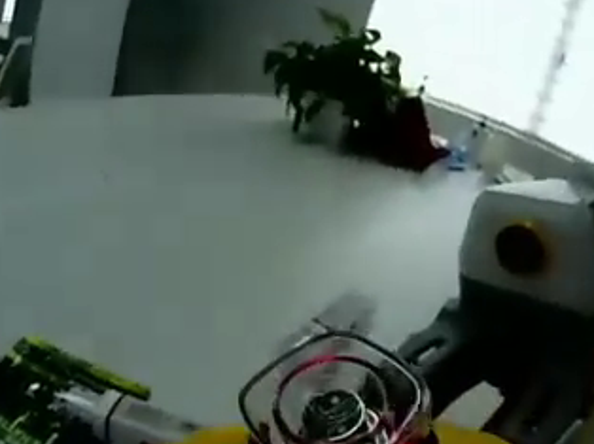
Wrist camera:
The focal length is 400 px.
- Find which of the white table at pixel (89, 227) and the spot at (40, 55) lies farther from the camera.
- The spot at (40, 55)
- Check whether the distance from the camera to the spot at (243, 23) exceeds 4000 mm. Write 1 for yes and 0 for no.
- 0
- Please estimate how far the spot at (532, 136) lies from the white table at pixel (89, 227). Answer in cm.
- 236.3 cm
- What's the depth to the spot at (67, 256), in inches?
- 14.4 in
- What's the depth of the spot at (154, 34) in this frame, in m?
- 3.097 m
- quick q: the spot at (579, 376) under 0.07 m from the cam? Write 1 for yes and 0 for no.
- 0
